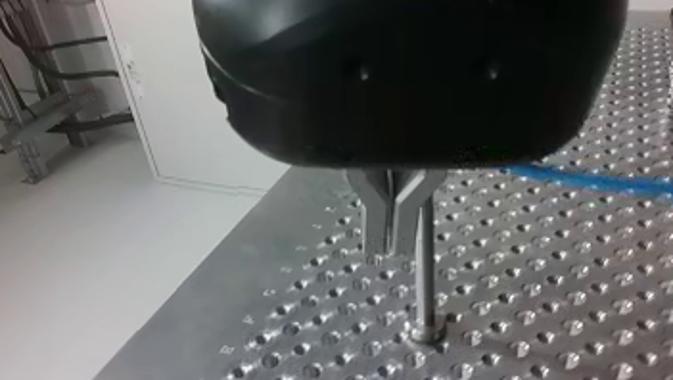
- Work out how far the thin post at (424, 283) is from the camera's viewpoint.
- 9.9 inches.
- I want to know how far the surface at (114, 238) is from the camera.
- 63.0 inches.
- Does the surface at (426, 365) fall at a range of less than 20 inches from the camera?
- Yes.
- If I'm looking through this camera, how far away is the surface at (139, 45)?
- 62.0 inches.
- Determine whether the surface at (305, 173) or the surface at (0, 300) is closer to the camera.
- The surface at (305, 173).
